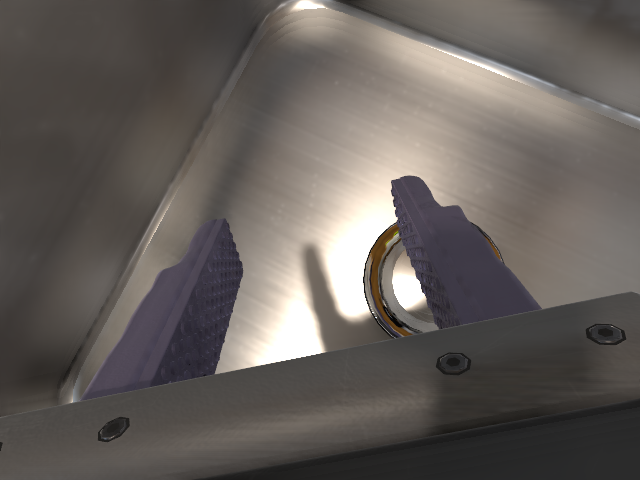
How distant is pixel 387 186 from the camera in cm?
32.5

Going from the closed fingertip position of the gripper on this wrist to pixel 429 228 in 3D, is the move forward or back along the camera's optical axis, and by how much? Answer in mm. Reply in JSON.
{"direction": "back", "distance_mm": 53}

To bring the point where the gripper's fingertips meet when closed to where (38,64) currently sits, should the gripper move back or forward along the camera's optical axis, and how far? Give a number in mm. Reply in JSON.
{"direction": "forward", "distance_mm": 27}

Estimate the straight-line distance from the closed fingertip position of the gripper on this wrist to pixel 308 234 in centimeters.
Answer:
14.1

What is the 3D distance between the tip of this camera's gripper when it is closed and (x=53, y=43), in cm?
14.6

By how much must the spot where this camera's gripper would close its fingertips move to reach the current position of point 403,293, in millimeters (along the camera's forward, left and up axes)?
(120, -55, -39)

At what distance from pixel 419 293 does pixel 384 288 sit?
0.073ft

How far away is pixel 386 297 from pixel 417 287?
0.02 m

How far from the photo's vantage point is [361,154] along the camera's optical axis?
0.33m

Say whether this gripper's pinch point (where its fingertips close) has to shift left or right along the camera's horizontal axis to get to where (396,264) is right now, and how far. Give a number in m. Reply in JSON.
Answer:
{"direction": "right", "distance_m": 0.051}

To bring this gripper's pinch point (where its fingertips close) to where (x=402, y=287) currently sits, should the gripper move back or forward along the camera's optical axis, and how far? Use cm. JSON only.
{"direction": "forward", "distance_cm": 12.1}

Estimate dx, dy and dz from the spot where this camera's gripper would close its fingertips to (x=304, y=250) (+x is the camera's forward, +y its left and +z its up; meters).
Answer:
(0.140, 0.008, -0.012)

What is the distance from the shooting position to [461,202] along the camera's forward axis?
318 millimetres

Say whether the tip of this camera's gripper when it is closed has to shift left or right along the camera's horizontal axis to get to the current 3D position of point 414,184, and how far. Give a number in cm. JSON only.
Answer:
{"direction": "right", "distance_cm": 3.5}

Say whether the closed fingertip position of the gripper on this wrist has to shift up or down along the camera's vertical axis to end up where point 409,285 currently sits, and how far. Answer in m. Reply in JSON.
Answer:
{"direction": "down", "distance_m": 0.034}

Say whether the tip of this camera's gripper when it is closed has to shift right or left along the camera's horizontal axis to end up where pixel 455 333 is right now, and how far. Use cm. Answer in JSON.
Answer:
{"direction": "right", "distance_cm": 2.3}

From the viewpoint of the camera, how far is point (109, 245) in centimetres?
31.1

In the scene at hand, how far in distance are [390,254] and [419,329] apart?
5.1 cm

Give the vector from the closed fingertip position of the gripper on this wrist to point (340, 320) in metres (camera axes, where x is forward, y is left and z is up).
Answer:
(0.130, -0.016, -0.058)

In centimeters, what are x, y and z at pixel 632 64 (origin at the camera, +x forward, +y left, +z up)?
(27.5, -17.8, 10.0)
